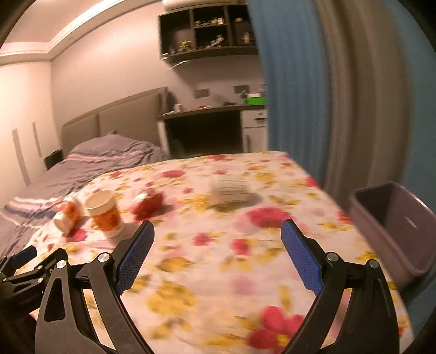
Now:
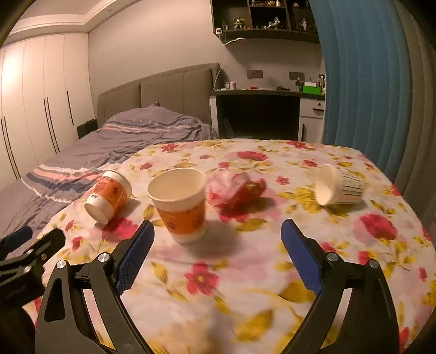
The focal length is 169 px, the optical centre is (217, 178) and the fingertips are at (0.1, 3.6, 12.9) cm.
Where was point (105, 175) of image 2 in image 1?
[65, 199]
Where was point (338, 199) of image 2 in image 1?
[220, 199]
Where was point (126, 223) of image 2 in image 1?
[80, 230]
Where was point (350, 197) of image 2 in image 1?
[233, 196]
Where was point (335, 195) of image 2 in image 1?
[215, 196]
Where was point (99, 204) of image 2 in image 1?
[63, 219]
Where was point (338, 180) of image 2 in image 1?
[214, 184]
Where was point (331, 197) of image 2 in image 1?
[213, 198]
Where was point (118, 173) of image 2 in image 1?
[73, 197]
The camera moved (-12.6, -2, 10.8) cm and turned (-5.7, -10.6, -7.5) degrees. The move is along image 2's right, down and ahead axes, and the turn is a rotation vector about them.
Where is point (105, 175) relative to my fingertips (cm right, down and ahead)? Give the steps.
In image 1: (65, 199)
Lens distortion: too large to triangulate
Depth by eye ≈ 25.6 cm
Right of the camera ≈ -20.3 cm
Down from the camera ≈ -0.4 cm
Offset = (right, down, depth) - fingertips = (-20.3, -0.4, 25.6) - (0.1, 3.6, 12.9) = (-20.4, -4.0, 12.7) cm
Between the fingers? no
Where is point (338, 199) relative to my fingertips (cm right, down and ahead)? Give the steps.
In image 1: (220, 199)
Lens distortion: too large to triangulate
Depth by eye ≈ 21.1 cm
Right of the camera ≈ 18.7 cm
Down from the camera ≈ 3.3 cm
Offset = (right, down, depth) - fingertips = (18.7, 3.3, 21.1) - (0.1, 3.6, 12.9) = (18.6, -0.3, 8.2) cm
Between the fingers? no
